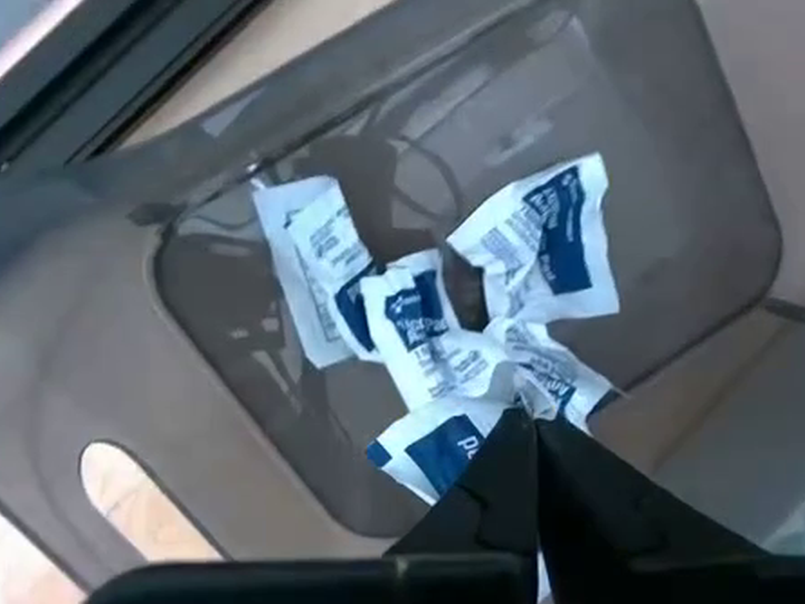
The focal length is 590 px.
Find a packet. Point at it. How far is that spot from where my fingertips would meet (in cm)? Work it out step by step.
Where the fingertips would meet: at (527, 429), depth ≈ 11.0 cm
Packet: at (530, 237), depth ≈ 16.7 cm
Ahead = object depth − fingertip depth = 16.7 − 11.0 = 5.7 cm
Right of the fingertips ≈ 0.6 cm
Down from the fingertips ≈ -4.4 cm
Distance = √(ahead² + right² + down²) = √(5.7² + 0.6² + (-4.4)²) = 7.2 cm
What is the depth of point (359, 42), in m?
0.15
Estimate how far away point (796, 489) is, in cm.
15.3
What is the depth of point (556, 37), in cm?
16.5
